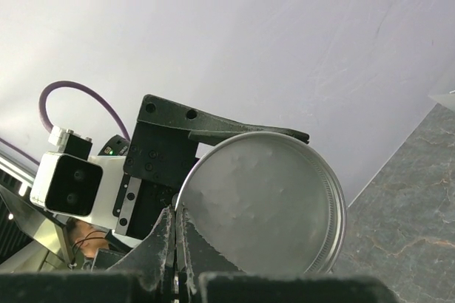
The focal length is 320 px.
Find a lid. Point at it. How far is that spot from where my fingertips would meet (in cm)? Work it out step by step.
Where the fingertips would meet: at (177, 214), depth ≈ 15.0 cm
Lid: at (261, 195), depth ≈ 16.0 cm
Forward = object depth - fingertip depth = 16.0 - 15.0 = 1.0 cm
Right of the fingertips ≈ 4.2 cm
Down from the fingertips ≈ -0.8 cm
Total distance = √(forward² + right² + down²) = √(1.0² + 4.2² + (-0.8)²) = 4.4 cm
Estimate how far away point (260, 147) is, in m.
0.159
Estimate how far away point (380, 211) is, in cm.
53.6
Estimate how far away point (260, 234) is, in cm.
16.1
